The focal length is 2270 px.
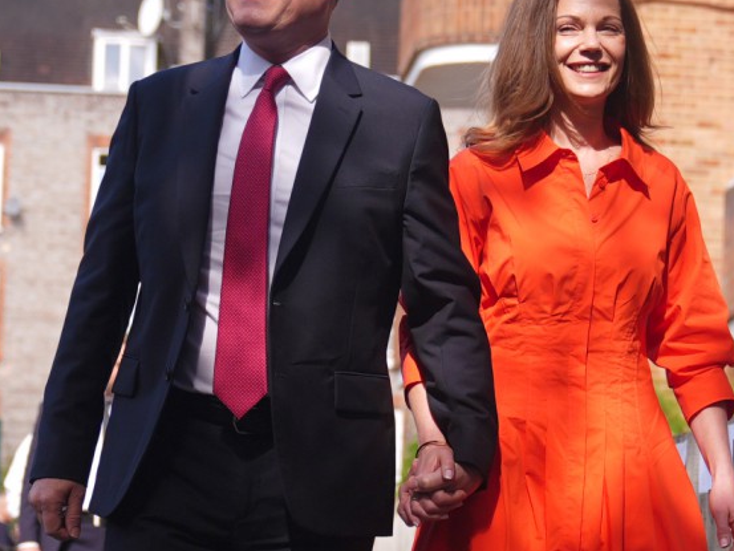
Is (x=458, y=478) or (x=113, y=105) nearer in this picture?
(x=458, y=478)

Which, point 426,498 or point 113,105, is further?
point 113,105

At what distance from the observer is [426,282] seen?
4758 millimetres

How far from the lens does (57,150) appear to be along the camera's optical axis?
58835 mm

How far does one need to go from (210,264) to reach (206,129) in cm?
30

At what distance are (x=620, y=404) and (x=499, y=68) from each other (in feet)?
2.92

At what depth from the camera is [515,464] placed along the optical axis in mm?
4992

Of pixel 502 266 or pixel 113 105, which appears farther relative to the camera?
pixel 113 105

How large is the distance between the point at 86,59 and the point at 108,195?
56.9 meters

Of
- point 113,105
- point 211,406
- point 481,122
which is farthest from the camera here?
point 113,105

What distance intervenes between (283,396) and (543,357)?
31.1 inches

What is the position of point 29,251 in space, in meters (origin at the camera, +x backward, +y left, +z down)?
(-58.66, 8.73, -0.62)

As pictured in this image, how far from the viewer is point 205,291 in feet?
15.4

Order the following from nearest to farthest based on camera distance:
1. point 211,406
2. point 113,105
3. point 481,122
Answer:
point 211,406 → point 481,122 → point 113,105

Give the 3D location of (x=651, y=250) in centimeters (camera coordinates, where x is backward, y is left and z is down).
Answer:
(-524, -66, -6)

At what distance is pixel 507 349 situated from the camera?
5131 millimetres

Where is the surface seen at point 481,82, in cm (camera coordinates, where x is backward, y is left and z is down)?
(-559, -28, -47)

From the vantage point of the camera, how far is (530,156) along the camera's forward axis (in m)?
5.32

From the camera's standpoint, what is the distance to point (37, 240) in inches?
2307

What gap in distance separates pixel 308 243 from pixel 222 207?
20 centimetres

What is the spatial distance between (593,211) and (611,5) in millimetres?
520

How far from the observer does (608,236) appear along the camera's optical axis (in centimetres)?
521

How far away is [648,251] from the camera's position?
17.2 feet
